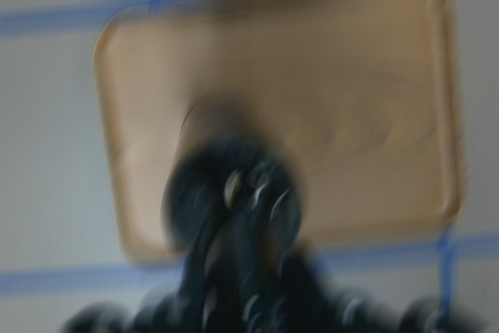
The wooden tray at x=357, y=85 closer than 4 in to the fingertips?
No
